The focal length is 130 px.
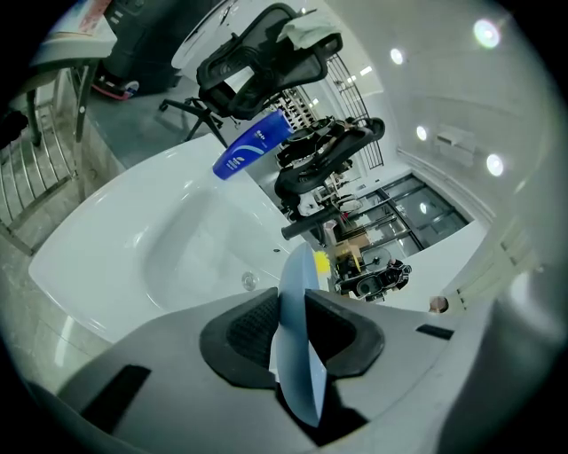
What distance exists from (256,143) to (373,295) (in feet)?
9.347

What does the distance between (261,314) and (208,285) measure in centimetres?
26.0

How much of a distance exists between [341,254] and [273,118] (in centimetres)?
378.0

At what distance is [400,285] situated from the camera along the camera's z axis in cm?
186.0

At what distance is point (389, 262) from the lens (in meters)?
2.026

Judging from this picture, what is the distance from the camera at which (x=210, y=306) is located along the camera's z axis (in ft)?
0.225

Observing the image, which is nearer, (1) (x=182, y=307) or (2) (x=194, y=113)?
(1) (x=182, y=307)

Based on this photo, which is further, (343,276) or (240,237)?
(343,276)

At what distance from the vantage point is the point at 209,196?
0.241 m

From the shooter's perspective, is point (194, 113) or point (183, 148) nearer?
point (183, 148)

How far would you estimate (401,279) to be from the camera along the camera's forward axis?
1812mm

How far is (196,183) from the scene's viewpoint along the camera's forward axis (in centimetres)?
21.5

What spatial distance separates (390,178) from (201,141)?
6.546 metres

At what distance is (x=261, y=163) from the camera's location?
189.8cm

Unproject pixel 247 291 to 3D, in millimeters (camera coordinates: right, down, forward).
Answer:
(-116, 194, 357)

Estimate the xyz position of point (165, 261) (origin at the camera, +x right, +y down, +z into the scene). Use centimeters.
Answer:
(-22.4, 6.7, 19.2)

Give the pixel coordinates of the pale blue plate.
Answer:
(297, 363)

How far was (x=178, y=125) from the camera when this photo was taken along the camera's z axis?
738 mm
